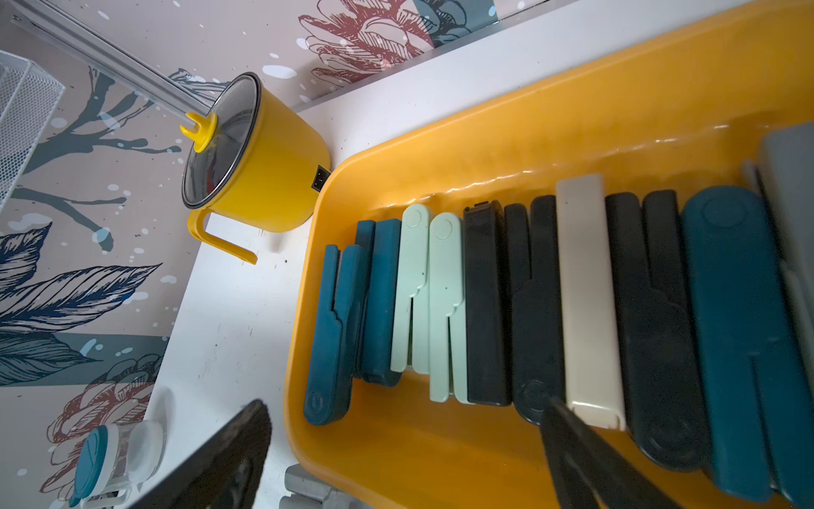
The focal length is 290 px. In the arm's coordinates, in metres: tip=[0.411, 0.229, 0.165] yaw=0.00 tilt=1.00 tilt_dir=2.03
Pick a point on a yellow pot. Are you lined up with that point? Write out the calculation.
Yellow pot: at (258, 161)
Going straight down, the gripper lands at: (503, 398)
Error right in the picture ≈ -0.224 m
Error up in the picture ≈ 0.216 m
Picture right, in the arm's axes = (cos(yaw), sin(yaw)) = (cos(0.00), sin(0.00)) = (1.000, 0.000)
Picture up, in the arm's axes = (-sin(yaw), cos(yaw)) = (0.000, 1.000)
Move = error right × picture right + error up × picture up = -0.224 × (1.000, 0.000) + 0.216 × (0.000, 1.000) = (-0.224, 0.216) m
New position = tip + move = (0.411, 0.229) + (-0.224, 0.216) = (0.187, 0.445) m
Length of the move = √((-0.224)² + 0.216²) = 0.311 m
Lined up (within 0.02 m)? 0.311 ≥ 0.02, so no
